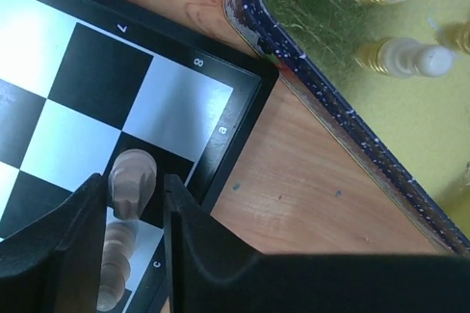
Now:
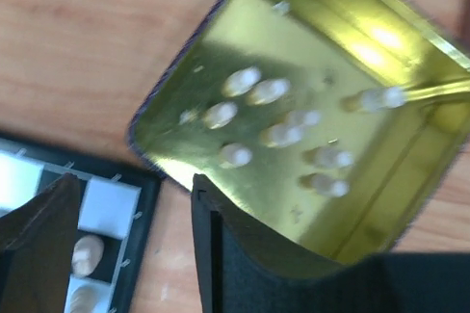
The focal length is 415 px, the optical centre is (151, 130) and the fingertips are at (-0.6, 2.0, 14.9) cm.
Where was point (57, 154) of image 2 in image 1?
[102, 7]
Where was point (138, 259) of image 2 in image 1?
[209, 196]
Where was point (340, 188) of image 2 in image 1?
out of view
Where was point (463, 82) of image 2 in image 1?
out of view
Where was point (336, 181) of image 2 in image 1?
out of view
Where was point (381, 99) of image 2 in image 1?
out of view
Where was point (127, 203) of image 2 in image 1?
[209, 105]
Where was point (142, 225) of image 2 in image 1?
[225, 146]
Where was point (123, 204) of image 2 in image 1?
[203, 106]
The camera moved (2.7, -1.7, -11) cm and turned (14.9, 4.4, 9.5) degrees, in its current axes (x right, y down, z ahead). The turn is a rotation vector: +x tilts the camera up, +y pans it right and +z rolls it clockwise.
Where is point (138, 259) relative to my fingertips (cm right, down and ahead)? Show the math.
Match in image 1: (209, 196)
Lens distortion: small
Without the rotation = (209, 196) rotated by (-14.9, -4.4, -9.5) degrees = (200, 304)
Disparity in x = 200 − 138 = 62 px
Pixels from centre = 200 − 151 = 49 px
Depth = (focal length × move right − pixels from centre × move ahead) ÷ disparity = (415 × 2.7 − 49 × (-11)) ÷ 62 = (1120.5 − (-539)) ÷ 62 = 1659.5 ÷ 62 = 26.8 cm
Right of the camera = (x − centre x) × depth ÷ focal length = (138 − 151) × 26.8 ÷ 415 = -0.8 cm
Down from the camera = (y − centre y) × depth ÷ focal length = (259 − 130) × 26.8 ÷ 415 = 8.3 cm
From the fingertips = (right, down, depth) − fingertips = (-0.8, 8.3, 26.8) − (-0.6, 2.0, 14.9) = (-0.2, 6.3, 11.9) cm
Is that point where the fingertips would close? no
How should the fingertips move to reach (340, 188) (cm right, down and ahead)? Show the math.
Match in image 1: out of view, so can't triangulate
Depth ≈ 26.3 cm
Right of the camera = (x − centre x) × depth ÷ focal length = (340 − 151) × 26.3 ÷ 415 = 12.0 cm
Down from the camera = (y − centre y) × depth ÷ focal length = (188 − 130) × 26.3 ÷ 415 = 3.7 cm
From the fingertips = (right, down, depth) − fingertips = (12.0, 3.7, 26.3) − (-0.6, 2.0, 14.9) = (12.6, 1.7, 11.4) cm
Is that point where the fingertips would close? no
